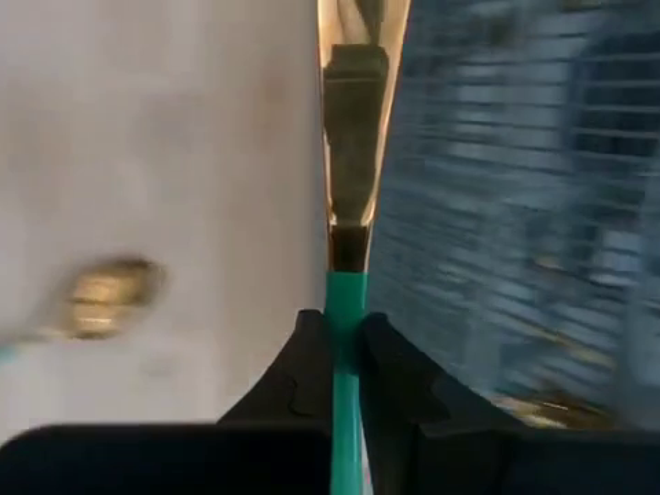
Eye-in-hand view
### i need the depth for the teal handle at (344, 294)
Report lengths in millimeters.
Around 92mm.

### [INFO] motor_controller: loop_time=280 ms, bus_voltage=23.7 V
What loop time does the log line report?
280 ms

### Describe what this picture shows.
A close-up from a gripper camera shows dark jaws around a shiny gold utensil with a teal handle, with a blurry pale surface and another gold item on the left and a wire rack on the right.

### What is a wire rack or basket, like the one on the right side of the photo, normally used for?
It is normally used for holding or draining items such as dishes and cutlery.

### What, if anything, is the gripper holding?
It is holding a shiny gold utensil by its teal handle.

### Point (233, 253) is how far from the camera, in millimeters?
About 265mm from the camera.

